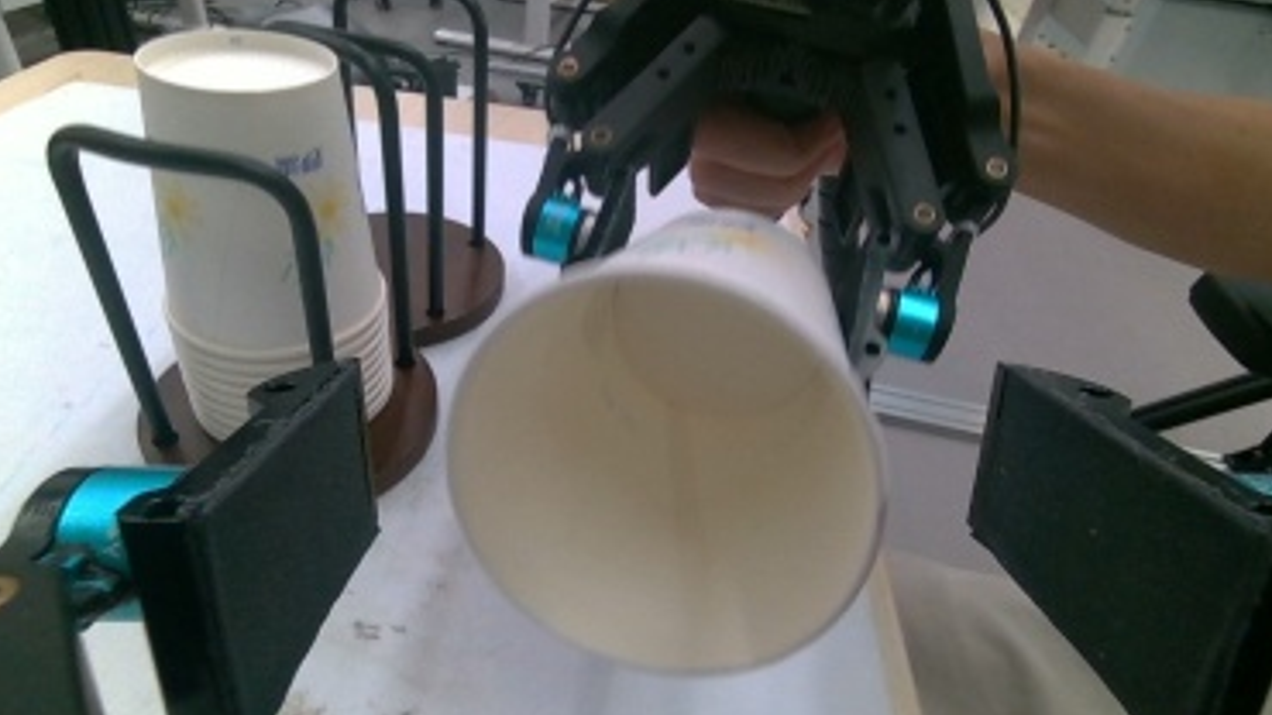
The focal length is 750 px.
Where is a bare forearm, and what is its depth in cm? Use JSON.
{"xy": [1194, 173], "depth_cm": 30.2}
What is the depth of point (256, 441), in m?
0.073
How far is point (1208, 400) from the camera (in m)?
1.210
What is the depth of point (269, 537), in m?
0.072
